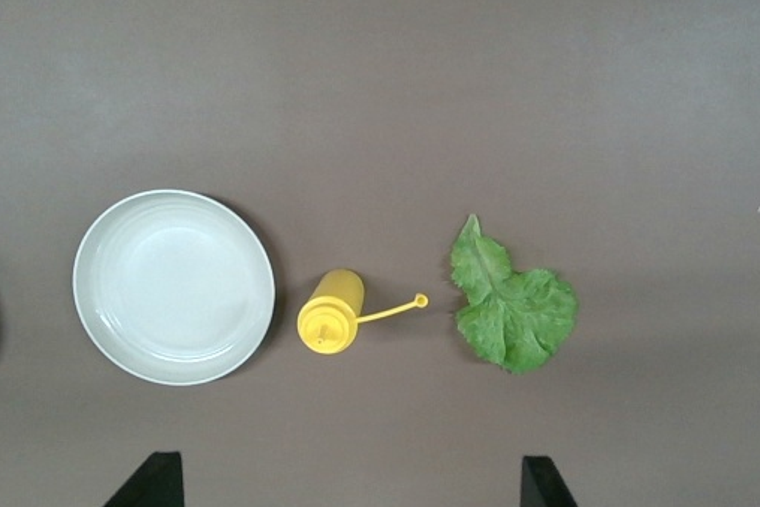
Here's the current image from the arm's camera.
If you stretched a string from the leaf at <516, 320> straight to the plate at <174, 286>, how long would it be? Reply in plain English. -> The segment joining the leaf at <516, 320> and the plate at <174, 286> has a length of 35.1cm.
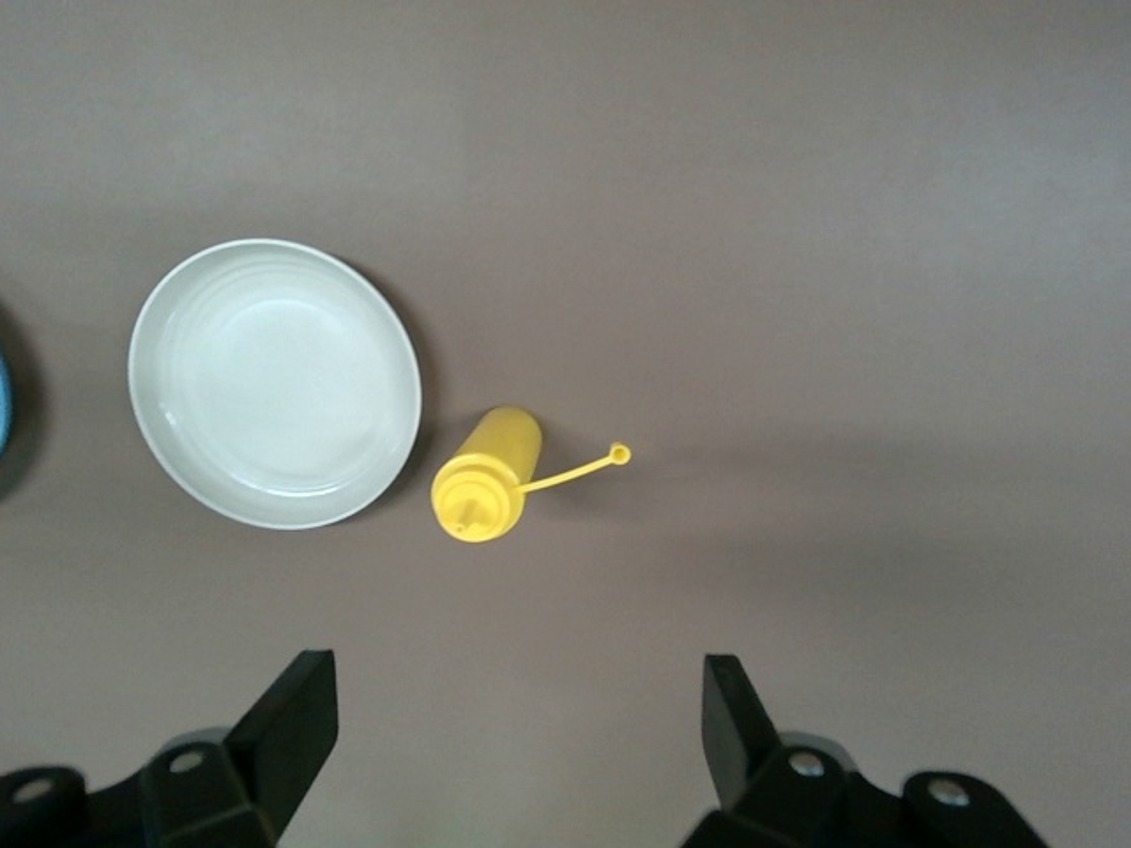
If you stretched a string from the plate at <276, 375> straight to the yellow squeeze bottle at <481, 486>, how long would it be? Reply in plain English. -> The segment joining the plate at <276, 375> and the yellow squeeze bottle at <481, 486> has a length of 22.5cm.
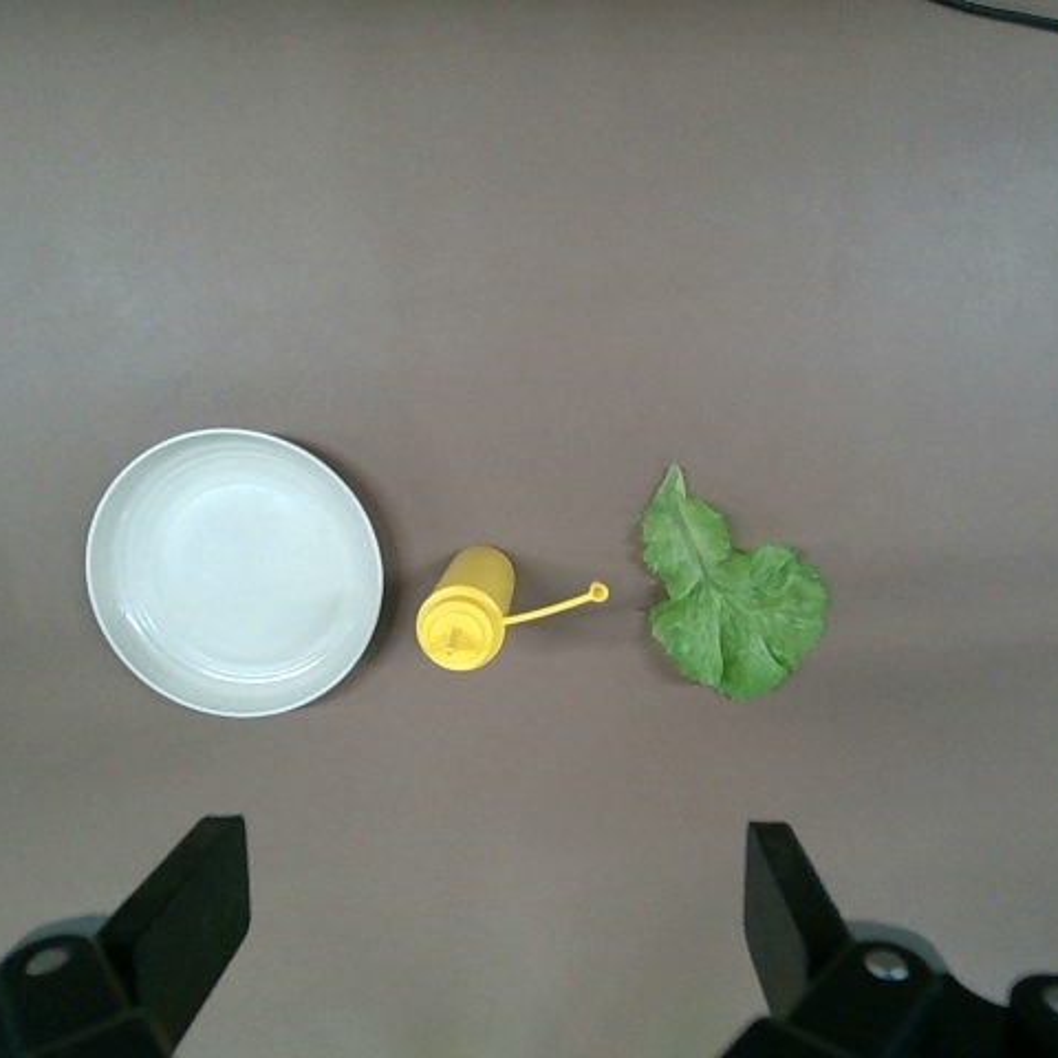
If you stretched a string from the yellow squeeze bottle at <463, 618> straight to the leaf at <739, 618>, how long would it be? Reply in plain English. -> The segment joining the yellow squeeze bottle at <463, 618> and the leaf at <739, 618> has a length of 22.4cm.
